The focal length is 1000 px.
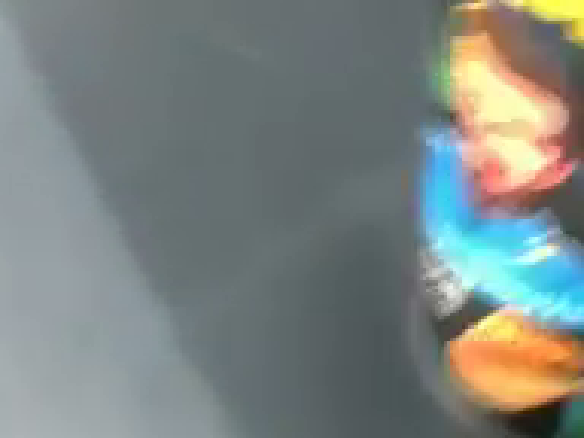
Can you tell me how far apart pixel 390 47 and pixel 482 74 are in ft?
0.491

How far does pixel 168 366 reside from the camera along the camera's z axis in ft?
0.796

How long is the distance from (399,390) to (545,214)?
8.2cm

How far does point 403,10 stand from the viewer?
12.37 inches

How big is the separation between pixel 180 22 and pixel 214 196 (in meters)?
0.073

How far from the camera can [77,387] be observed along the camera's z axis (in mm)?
240

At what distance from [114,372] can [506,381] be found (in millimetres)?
94

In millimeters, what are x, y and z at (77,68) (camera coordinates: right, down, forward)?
(-67, -48, 306)

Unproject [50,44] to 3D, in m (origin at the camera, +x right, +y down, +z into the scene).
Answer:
(-0.078, -0.057, 0.313)

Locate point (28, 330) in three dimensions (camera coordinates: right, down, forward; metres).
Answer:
(-0.067, 0.028, 0.250)

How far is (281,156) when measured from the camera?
0.921 ft

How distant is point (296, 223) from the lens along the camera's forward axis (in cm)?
26.7

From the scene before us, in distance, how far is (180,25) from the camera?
31.5 centimetres

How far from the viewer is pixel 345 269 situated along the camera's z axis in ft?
0.844

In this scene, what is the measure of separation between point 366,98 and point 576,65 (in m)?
0.152

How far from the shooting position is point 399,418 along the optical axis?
0.232 meters

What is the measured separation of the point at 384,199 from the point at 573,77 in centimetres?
12.7

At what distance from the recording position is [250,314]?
9.86 inches
